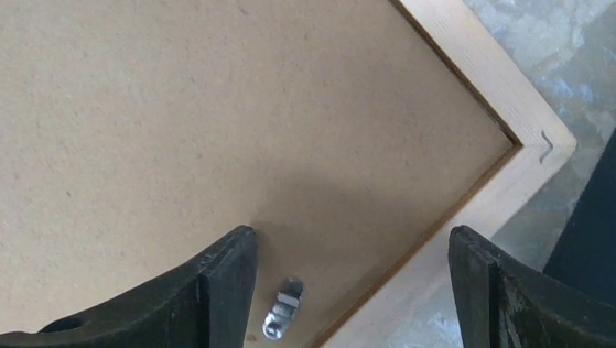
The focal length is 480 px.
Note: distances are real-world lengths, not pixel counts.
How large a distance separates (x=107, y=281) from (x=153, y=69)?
68 mm

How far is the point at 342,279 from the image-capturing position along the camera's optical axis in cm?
16.2

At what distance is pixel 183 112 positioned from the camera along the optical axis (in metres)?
0.150

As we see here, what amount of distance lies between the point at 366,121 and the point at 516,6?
0.225 feet

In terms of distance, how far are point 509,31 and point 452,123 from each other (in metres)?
0.042

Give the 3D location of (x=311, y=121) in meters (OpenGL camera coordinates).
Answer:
(0.001, 0.016, -0.152)

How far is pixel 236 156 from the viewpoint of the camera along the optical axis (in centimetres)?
15.3

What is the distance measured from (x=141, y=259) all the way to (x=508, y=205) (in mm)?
120

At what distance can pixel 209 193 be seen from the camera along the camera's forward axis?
0.155 m

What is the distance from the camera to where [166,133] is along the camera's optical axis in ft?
0.495

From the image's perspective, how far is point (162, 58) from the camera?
14.7 centimetres

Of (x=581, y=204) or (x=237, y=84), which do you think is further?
(x=581, y=204)

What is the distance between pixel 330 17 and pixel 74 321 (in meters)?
0.107

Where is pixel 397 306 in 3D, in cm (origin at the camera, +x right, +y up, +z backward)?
(3.0, -4.4, -15.5)

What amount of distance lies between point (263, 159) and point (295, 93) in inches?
0.90

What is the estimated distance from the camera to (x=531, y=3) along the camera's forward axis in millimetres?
161

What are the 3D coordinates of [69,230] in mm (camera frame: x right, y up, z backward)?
(-73, -18, -155)

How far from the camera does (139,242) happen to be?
156 mm

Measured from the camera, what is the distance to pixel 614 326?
6.7 centimetres

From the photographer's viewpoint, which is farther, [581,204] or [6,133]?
[581,204]
